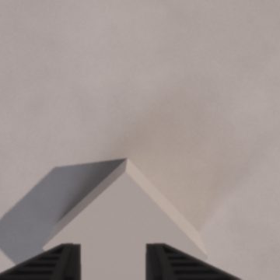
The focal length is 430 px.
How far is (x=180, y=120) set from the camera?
19.9 centimetres

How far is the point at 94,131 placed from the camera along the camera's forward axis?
200mm

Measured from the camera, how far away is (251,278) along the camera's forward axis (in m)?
0.210

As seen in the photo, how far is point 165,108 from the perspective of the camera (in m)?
0.198

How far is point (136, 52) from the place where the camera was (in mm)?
195

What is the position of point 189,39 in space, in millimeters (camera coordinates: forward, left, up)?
(194, -22, 45)

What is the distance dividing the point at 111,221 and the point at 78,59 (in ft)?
0.245

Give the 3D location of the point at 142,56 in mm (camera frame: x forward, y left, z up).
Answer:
(195, -1, 38)

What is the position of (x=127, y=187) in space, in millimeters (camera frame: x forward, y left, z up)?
(173, 5, -19)

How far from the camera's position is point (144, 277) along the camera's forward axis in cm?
17.9

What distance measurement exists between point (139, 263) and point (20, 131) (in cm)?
8.2

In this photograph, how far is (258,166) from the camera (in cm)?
20.2

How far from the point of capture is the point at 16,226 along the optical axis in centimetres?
20.6

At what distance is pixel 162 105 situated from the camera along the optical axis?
0.198 m
